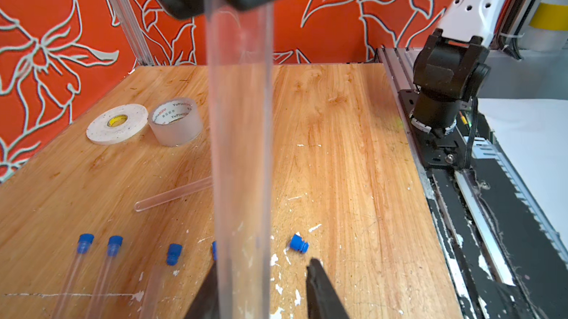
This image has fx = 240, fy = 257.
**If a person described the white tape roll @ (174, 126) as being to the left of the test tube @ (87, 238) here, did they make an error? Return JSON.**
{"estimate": "yes"}

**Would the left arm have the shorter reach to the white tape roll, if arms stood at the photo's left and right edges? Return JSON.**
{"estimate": "yes"}

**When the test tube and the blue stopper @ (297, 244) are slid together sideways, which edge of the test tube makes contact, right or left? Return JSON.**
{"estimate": "right"}

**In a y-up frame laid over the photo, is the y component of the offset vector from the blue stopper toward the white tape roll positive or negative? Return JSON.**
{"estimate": "positive"}

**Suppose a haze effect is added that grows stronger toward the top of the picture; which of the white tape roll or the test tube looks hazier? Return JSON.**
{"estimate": "the white tape roll"}

